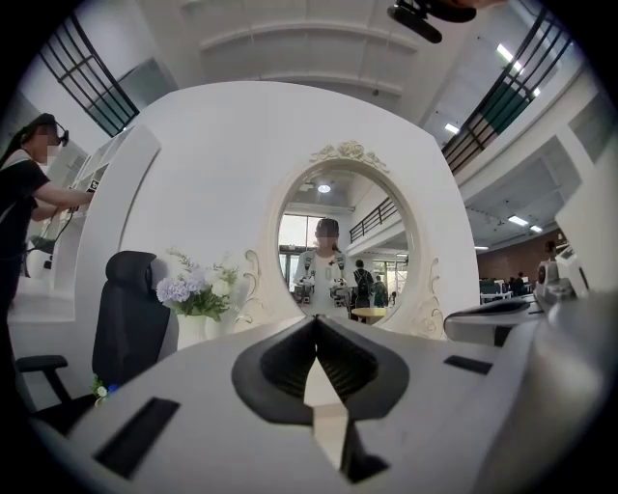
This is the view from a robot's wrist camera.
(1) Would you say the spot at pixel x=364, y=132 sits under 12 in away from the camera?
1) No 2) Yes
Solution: 1
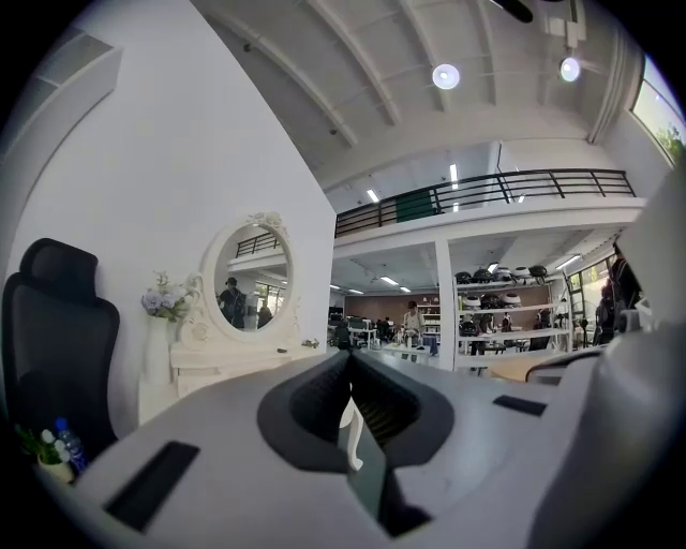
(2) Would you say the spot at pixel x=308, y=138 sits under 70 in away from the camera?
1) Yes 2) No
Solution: 2
